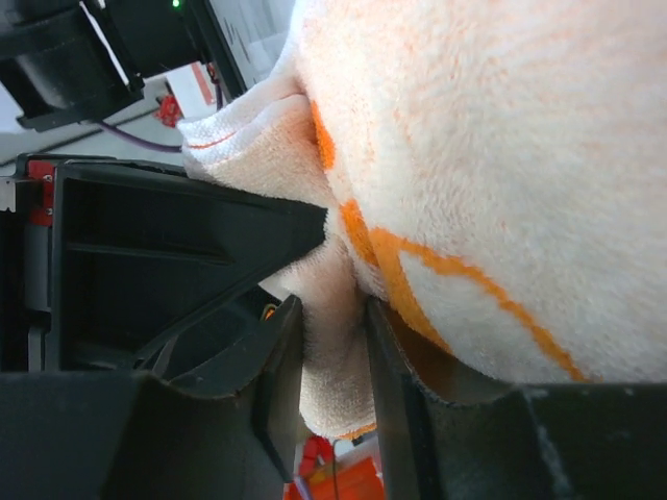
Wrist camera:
At what distance from the camera does the spot at pixel (345, 151) appear?
4.3 inches
The spot at pixel (35, 59) closer than 7 inches to the lens?
no
how far away is the spot at pixel (480, 347) from the camera in this shot
3.6 inches
Using depth, how far is the spot at pixel (345, 151) from the spot at pixel (99, 261)?
3.6 inches
Which one is deeper in the image, the spot at pixel (99, 261) or the spot at pixel (279, 463)?
the spot at pixel (99, 261)
Hey, which is nearer the camera, the spot at pixel (258, 163) or the spot at pixel (395, 367)?
the spot at pixel (395, 367)
Measure how far the spot at pixel (279, 463) and the spot at pixel (395, 367) are from each other.
1.2 inches
